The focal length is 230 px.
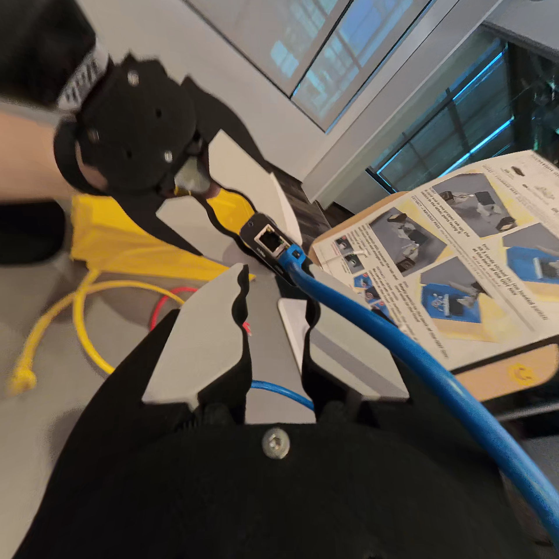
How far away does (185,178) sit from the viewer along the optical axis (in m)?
0.17

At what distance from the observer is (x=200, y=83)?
228.7 cm

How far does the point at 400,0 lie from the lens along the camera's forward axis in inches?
91.02

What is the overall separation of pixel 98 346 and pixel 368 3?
11.606ft

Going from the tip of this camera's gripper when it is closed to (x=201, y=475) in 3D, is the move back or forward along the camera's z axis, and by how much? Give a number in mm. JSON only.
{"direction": "back", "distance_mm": 99}

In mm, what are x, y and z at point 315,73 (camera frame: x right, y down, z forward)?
(397, -2276, 2588)

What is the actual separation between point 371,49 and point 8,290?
3.67m

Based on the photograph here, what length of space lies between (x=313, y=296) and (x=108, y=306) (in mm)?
329

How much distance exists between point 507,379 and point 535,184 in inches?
12.41

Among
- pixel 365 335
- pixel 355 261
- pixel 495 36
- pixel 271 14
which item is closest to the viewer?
pixel 365 335

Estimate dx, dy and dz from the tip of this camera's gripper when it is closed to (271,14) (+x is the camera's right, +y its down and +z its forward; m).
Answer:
(-0.073, -2.366, 1.957)

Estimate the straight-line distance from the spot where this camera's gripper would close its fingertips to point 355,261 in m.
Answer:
0.32

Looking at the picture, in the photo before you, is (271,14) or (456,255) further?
(271,14)

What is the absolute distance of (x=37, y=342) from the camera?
25.1cm

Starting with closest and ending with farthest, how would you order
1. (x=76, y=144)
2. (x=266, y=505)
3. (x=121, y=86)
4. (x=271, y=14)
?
(x=266, y=505) → (x=121, y=86) → (x=76, y=144) → (x=271, y=14)

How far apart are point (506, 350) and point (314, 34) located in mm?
3216

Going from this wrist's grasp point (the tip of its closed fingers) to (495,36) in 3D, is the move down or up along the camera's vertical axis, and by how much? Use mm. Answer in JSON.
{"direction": "up", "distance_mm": 2494}

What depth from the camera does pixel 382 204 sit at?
0.44m

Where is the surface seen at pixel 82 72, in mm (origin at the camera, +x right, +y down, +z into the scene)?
(-91, -96, 109)

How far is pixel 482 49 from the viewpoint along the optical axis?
2.49 metres

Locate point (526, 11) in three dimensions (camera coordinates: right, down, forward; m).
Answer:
(2.192, -2.384, 2.084)

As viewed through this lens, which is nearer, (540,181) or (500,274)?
(500,274)

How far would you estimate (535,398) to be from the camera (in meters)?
3.10

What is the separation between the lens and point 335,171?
128.52 inches

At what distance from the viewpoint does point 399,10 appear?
2370 mm

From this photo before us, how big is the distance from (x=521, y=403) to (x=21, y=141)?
5.92m

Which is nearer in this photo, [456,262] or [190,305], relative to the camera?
[190,305]
